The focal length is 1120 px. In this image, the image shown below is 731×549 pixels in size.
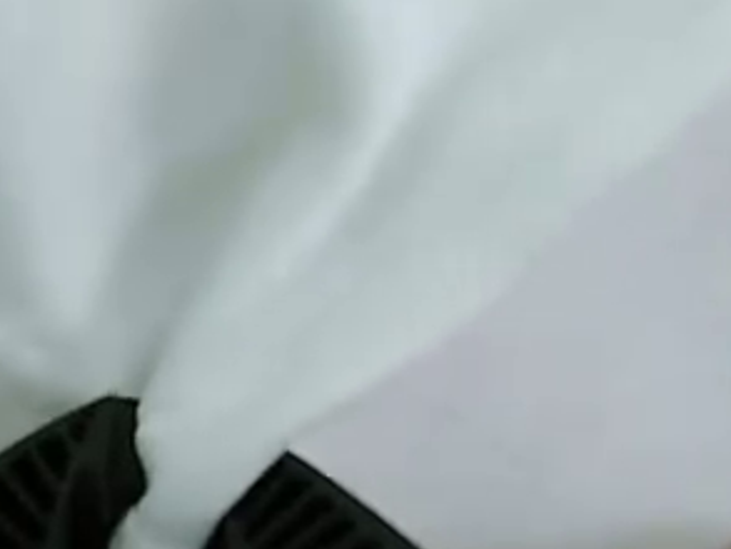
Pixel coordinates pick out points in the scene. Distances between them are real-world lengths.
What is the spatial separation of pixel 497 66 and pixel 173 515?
7.4 cm

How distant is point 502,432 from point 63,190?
0.229 feet

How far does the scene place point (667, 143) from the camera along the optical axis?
147 mm

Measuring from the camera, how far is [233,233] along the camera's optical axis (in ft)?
0.514

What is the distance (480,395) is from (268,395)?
0.029 metres

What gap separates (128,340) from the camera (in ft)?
0.522

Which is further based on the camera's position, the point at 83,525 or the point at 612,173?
the point at 612,173

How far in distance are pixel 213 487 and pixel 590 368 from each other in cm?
5.5

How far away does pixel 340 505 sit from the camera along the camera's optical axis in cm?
13.4

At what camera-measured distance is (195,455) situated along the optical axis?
0.480 feet

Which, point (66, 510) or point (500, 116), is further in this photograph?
point (500, 116)

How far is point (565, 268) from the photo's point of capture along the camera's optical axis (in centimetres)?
15.1

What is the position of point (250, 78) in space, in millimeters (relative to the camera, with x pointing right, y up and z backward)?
(-15, 26, -151)

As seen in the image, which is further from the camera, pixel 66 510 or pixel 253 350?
pixel 253 350

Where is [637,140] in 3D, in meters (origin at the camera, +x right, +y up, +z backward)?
(0.037, 0.019, -0.164)

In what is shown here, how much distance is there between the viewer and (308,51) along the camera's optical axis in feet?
0.492

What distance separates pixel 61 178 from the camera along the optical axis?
150 mm

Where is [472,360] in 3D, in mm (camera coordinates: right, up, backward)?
(14, -12, -154)

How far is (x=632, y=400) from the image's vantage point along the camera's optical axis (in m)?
0.165

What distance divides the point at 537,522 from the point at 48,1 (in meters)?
0.102

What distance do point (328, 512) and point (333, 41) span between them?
0.061 metres
